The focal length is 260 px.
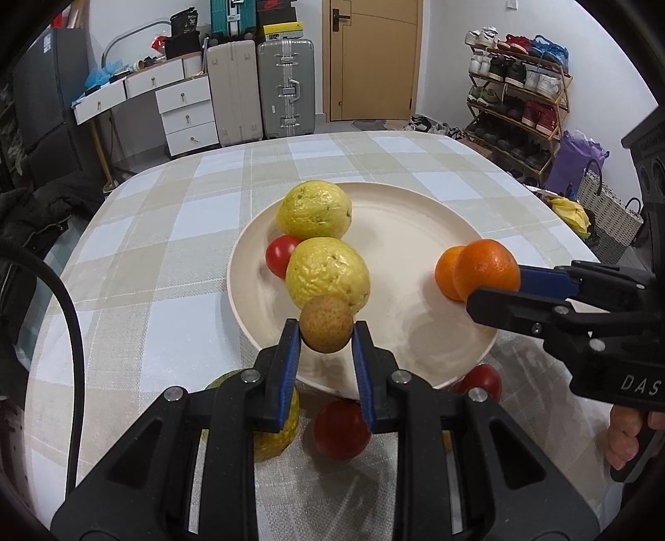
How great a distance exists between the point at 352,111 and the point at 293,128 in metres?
1.025

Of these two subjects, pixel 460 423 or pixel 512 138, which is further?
pixel 512 138

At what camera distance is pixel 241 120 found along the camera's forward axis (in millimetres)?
2052

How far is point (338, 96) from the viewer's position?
2.617m

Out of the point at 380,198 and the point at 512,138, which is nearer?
the point at 380,198

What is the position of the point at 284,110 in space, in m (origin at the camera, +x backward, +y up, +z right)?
(-2.099, 1.425, -0.393)

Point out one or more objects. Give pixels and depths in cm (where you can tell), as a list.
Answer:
- checked tablecloth (166, 271): 23.8 cm
- small brown round fruit (326, 323): 11.7 cm
- small tomato (281, 255): 21.3 cm
- larger orange (486, 269): 14.2 cm
- cream plate (415, 233): 26.3 cm
- yellow-green fruit (274, 433)

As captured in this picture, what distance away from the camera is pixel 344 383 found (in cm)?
15.5

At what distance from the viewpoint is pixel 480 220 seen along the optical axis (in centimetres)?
29.7

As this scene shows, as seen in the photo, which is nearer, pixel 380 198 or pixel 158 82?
pixel 380 198

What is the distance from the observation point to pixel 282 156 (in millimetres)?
435

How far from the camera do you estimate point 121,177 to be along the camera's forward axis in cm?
200.0

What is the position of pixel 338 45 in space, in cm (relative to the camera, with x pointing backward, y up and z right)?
(-214.1, 244.7, 15.1)

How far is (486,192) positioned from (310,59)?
2278 millimetres

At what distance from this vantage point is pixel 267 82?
73.52 inches

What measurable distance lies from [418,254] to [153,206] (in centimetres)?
38.6

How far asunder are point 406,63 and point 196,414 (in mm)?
3670

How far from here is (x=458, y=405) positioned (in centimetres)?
6.5
